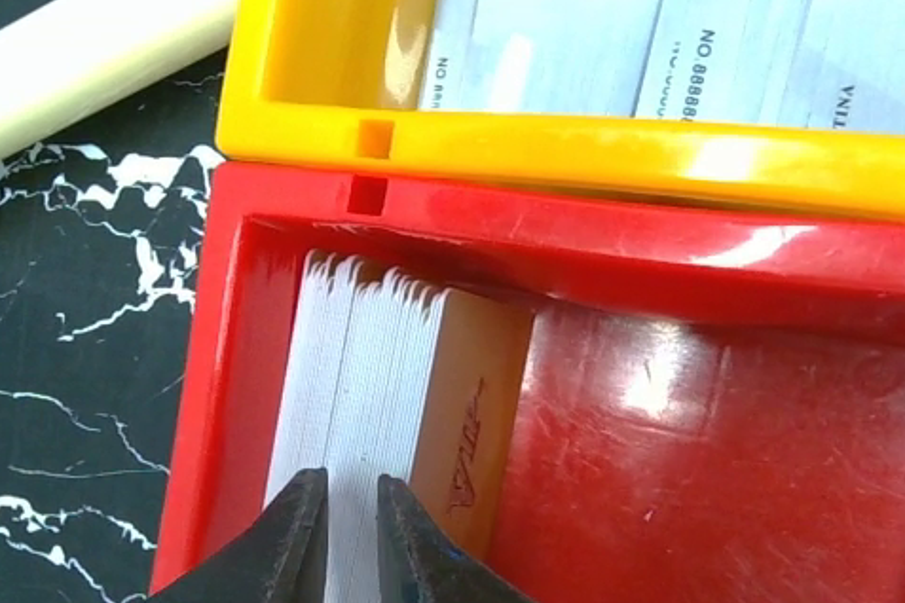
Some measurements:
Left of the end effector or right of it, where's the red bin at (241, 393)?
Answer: left
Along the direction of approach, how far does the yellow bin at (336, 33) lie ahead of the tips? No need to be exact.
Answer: 3 inches
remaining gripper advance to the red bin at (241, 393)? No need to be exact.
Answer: 1 inch
